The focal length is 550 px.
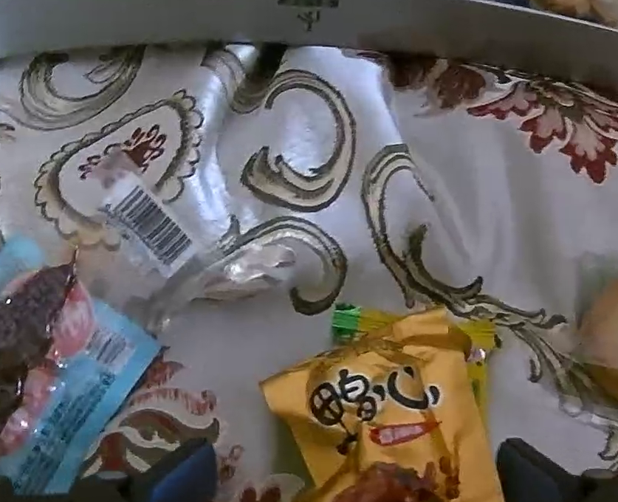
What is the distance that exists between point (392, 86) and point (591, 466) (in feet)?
0.55

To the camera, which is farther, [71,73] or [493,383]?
[71,73]

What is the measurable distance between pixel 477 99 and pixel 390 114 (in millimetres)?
37

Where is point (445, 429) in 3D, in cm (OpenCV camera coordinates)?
(3.7, 4.9, 14.2)

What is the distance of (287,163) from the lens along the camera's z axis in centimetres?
18.7

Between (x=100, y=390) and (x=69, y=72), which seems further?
(x=69, y=72)

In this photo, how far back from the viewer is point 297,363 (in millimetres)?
167

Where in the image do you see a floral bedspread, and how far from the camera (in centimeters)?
(537,186), 19.7 centimeters

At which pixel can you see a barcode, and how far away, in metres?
(153,238), 0.161 metres

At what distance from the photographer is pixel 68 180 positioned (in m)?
0.18

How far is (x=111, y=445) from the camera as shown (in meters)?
0.15

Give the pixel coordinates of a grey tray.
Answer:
[309,20]

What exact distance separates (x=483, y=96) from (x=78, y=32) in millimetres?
175

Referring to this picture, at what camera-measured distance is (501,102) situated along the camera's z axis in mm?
205

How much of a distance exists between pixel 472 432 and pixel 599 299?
0.08m

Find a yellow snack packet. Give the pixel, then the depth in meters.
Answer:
(390, 452), 0.134 meters

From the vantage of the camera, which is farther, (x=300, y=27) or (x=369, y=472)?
(x=300, y=27)

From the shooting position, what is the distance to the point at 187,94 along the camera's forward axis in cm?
21.1

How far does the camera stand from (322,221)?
0.588 feet

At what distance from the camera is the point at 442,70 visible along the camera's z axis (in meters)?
0.22

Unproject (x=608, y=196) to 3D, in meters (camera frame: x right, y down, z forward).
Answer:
(0.118, -0.025, 0.195)
